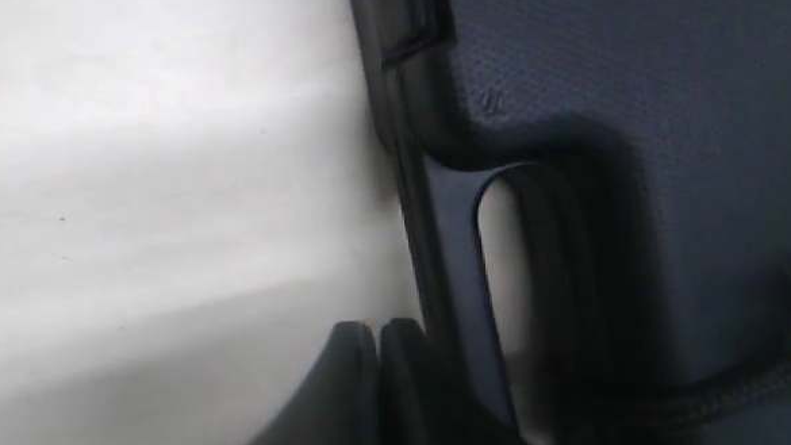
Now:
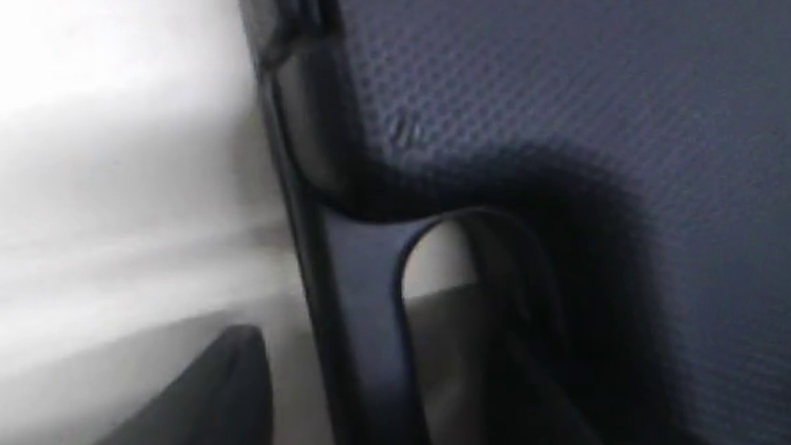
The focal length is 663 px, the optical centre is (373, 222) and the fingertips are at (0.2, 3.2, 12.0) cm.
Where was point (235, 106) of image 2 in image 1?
[353, 99]
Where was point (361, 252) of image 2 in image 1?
[453, 191]
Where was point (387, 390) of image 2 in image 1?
[470, 293]
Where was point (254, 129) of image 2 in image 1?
[365, 117]
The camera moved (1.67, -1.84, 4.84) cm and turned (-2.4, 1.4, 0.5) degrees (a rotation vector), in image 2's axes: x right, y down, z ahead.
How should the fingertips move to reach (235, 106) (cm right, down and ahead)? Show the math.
In image 1: (353, 99)
Lens distortion: small
Corrected for the turn = (353, 99) rotated by (2.4, -1.4, -0.5) degrees = (335, 70)
Shift in x = 335 - 235 = 100 px
Pixels from centre = 335 - 373 = -38 px
Depth = (focal length * move right - pixels from centre * move ahead) / shift = (663 * 1.67 - (-38) * 4.84) / 100 = (1107.21 - (-183.92)) / 100 = 1291.13 / 100 = 12.9 cm
Right of the camera = (x - centre x) * depth / focal length = (235 - 373) * 12.9 / 663 = -2.7 cm
Down from the camera = (y - centre y) * depth / focal length = (106 - 222) * 12.9 / 663 = -2.3 cm
From the fingertips = (right, down, depth) - fingertips = (-2.7, -2.3, 12.9) - (0.2, 3.2, 12.0) = (-2.9, -5.5, 0.9) cm
Between the fingers? no
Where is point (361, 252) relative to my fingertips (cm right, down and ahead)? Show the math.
In image 1: (453, 191)
Lens distortion: small
Corrected for the turn = (453, 191) rotated by (2.4, -1.4, -0.5) degrees = (436, 163)
Shift in y = 163 - 252 = -89 px
Pixels from centre = 163 - 222 = -59 px
Depth = (focal length * move down - pixels from centre * move ahead) / shift = (663 * (-1.84) - (-59) * 4.84) / (-89) = (-1219.92 - (-285.56)) / (-89) = -934.36 / (-89) = 10.5 cm
Right of the camera = (x - centre x) * depth / focal length = (361 - 373) * 10.5 / 663 = -0.2 cm
Down from the camera = (y - centre y) * depth / focal length = (252 - 222) * 10.5 / 663 = 0.5 cm
From the fingertips = (right, down, depth) - fingertips = (-0.2, 0.5, 10.5) - (0.2, 3.2, 12.0) = (-0.4, -2.7, -1.5) cm
Between the fingers? no
